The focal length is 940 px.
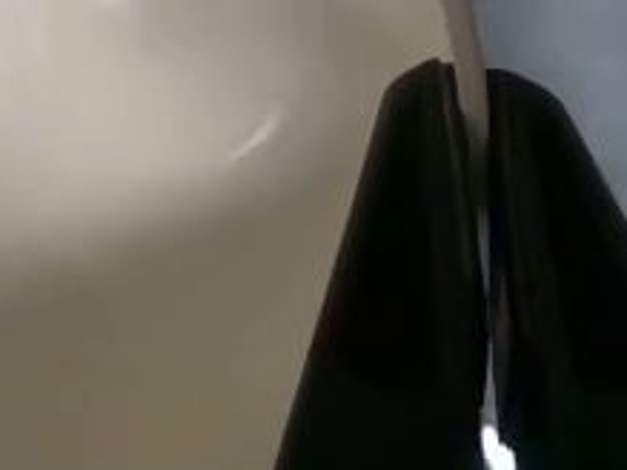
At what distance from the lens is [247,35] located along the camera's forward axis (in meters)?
0.189

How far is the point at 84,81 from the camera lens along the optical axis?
0.662ft

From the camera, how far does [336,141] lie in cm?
18.4

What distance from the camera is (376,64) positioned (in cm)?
17.2

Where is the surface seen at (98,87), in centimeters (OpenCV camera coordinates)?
(-4.5, -3.1, 20.2)

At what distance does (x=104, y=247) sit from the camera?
0.671ft

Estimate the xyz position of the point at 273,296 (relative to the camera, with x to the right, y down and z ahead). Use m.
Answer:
(-0.007, 0.011, 0.184)

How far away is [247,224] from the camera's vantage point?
0.639ft

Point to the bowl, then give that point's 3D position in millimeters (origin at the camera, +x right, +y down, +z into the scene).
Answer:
(4, 67), at (-65, -36, 203)

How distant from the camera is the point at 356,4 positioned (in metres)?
0.171

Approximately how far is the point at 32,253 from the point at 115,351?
0.097ft

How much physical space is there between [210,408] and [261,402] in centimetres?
1.1

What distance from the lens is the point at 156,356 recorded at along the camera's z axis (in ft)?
0.620
